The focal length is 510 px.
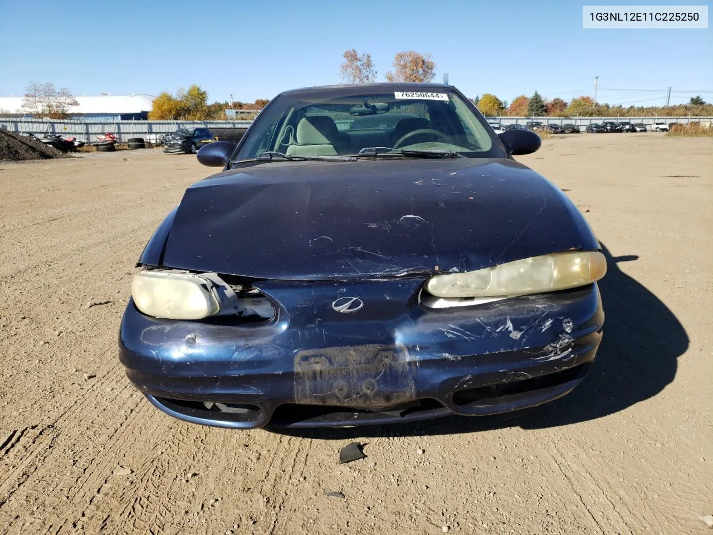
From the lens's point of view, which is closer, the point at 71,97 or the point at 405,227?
the point at 405,227

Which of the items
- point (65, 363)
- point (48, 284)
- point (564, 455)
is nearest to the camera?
point (564, 455)

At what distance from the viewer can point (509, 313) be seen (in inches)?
65.3

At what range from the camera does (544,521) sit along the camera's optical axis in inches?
63.8

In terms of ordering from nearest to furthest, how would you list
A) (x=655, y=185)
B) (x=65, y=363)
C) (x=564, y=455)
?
(x=564, y=455)
(x=65, y=363)
(x=655, y=185)

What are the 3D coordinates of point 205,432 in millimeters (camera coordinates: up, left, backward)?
(-705, 645, -2172)

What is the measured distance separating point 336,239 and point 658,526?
4.49 ft

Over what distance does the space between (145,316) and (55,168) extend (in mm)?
16724

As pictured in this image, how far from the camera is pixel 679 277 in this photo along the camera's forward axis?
3898 millimetres

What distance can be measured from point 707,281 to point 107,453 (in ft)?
13.4

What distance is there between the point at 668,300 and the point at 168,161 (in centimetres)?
1938

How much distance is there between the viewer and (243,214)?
6.50 ft

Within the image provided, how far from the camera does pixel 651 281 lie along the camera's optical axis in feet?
12.6

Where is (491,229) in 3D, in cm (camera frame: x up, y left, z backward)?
(13, -48, -179)

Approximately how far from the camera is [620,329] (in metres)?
3.01

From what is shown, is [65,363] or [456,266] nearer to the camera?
[456,266]

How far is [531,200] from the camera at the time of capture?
78.7 inches

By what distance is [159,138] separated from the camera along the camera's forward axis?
37.2 metres

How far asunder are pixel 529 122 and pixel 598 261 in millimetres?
60876

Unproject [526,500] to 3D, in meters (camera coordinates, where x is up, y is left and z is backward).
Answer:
(-0.79, -0.57, -1.72)

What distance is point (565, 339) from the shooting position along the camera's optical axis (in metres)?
1.68

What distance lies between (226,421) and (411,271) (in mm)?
821

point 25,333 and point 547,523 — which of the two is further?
point 25,333
